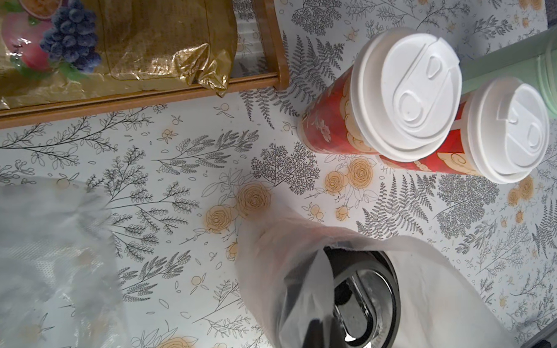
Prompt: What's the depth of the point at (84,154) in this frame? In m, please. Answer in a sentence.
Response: In camera coordinates, the point at (84,154) has a depth of 0.291 m.

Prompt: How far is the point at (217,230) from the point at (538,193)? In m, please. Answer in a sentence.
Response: The segment joining the point at (217,230) and the point at (538,193) has a length of 0.589 m.

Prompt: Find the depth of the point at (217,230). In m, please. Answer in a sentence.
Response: In this image, the depth of the point at (217,230) is roughly 0.321 m.

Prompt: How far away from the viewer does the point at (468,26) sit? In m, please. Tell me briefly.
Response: The depth of the point at (468,26) is 0.422 m.

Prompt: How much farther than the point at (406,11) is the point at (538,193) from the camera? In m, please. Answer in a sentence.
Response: The camera's distance to the point at (538,193) is greater than its distance to the point at (406,11) by 0.084 m.

